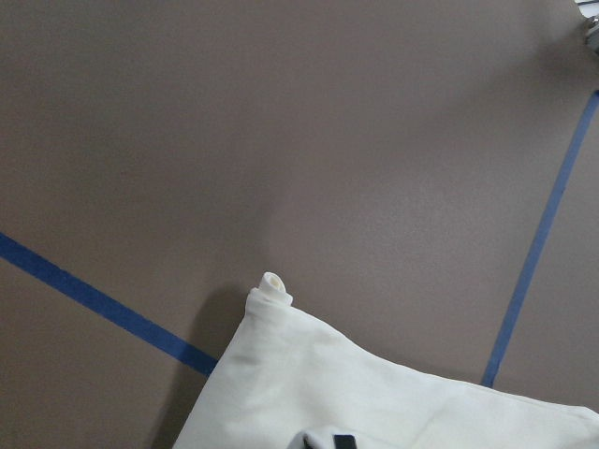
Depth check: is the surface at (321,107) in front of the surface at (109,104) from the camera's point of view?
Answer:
no
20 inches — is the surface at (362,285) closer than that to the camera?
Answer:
yes
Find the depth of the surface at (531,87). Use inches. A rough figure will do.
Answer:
14
